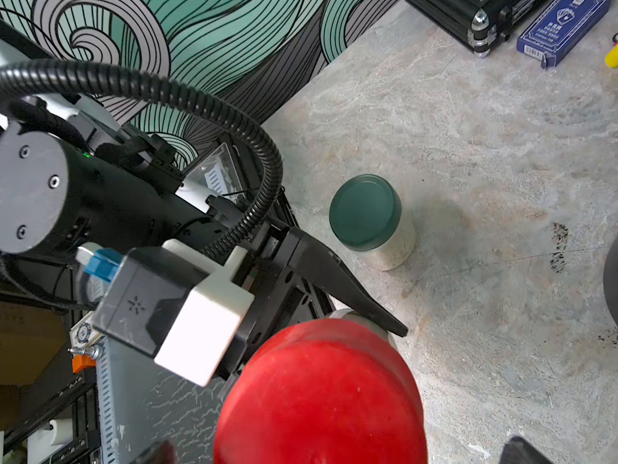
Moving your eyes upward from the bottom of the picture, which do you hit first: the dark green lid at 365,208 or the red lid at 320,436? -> the red lid
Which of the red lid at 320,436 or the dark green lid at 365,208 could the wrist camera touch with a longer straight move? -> the dark green lid
